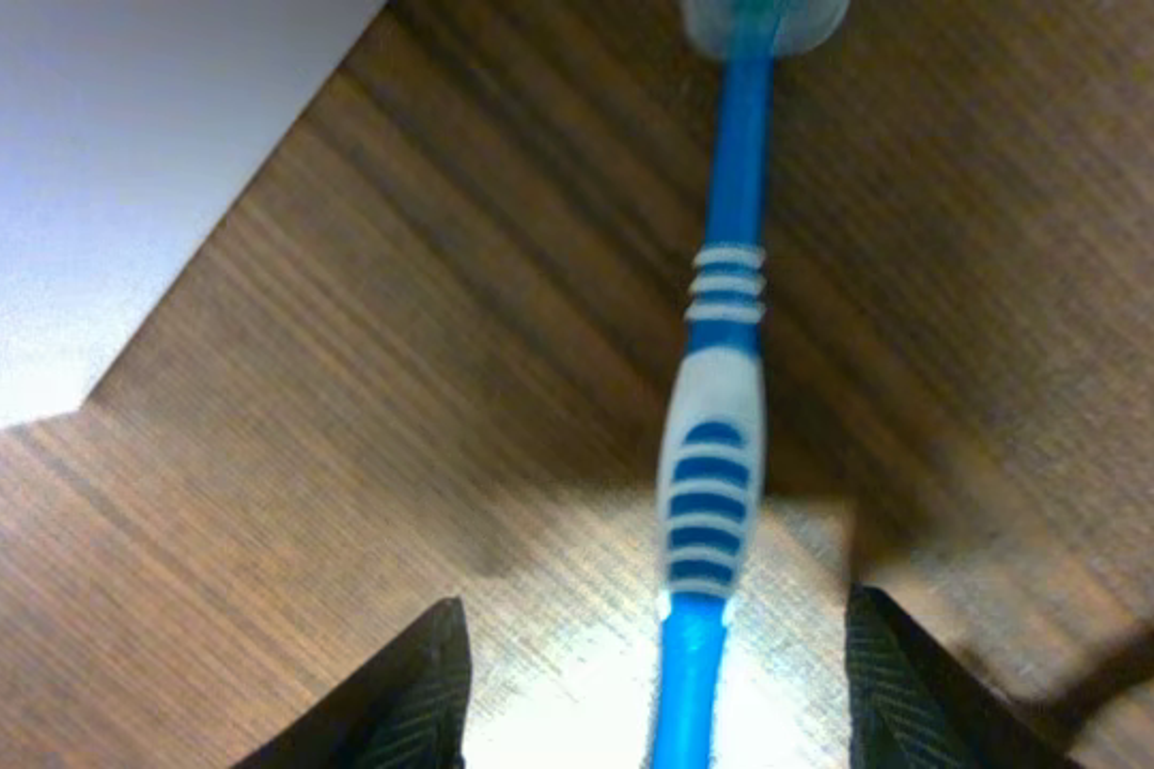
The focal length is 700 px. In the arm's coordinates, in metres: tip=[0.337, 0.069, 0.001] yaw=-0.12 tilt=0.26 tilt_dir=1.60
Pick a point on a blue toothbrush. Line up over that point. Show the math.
Blue toothbrush: at (744, 30)
Spot straight below the gripper: (633, 595)
Error right in the image ≈ 0.014 m
Error up in the image ≈ 0.078 m
Image right, in the arm's axes = (cos(yaw), sin(yaw)) = (cos(-0.12), sin(-0.12)) = (0.993, -0.120)
Image up, in the arm's axes = (-sin(yaw), cos(yaw)) = (0.120, 0.993)
Move = error right * image right + error up * image up = 0.014 * (0.993, -0.120) + 0.078 * (0.120, 0.993) = (0.023, 0.076) m
Target = tip + move = (0.337, 0.069) + (0.023, 0.076) = (0.360, 0.145) m
Length of the move = sqrt(0.023^2 + 0.076^2) = 0.079 m
Already lined up (within 0.02 m)? 0.079 >= 0.02, so no
